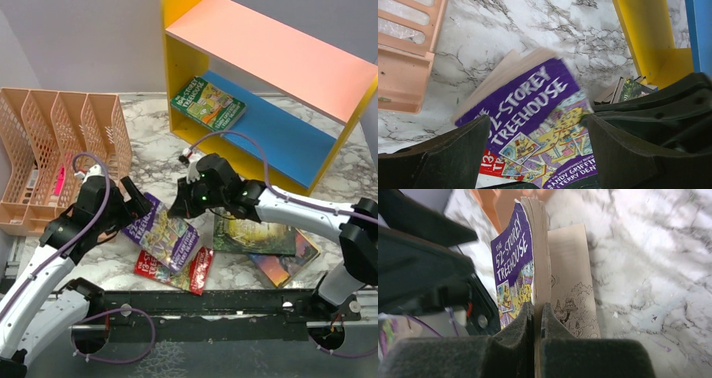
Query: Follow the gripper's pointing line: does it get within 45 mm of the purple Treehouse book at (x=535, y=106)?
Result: Yes.
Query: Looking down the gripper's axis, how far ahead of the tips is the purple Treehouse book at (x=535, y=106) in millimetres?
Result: 31 mm.
